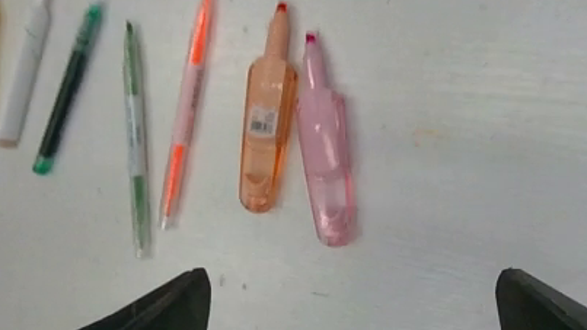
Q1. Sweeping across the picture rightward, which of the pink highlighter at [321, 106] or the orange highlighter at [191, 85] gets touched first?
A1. The orange highlighter.

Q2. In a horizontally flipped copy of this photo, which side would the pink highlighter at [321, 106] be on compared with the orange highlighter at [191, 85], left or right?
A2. Left.

